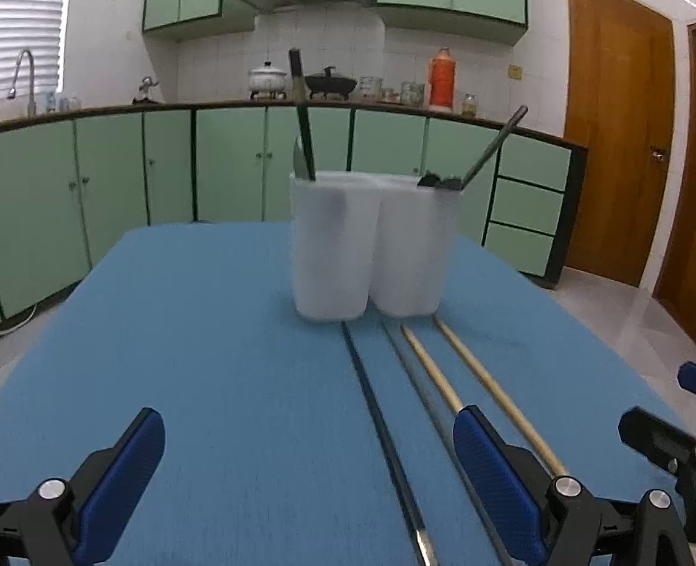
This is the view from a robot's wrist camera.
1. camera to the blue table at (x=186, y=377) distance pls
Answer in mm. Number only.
236
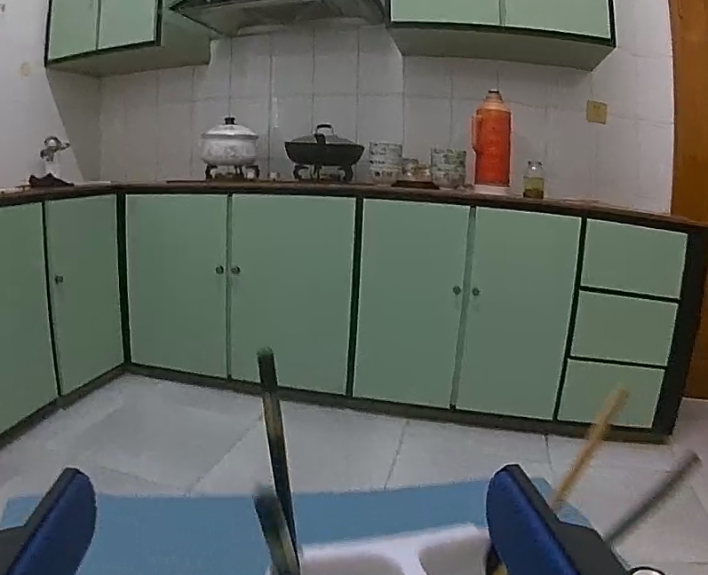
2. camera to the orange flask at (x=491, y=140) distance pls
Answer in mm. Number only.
1669
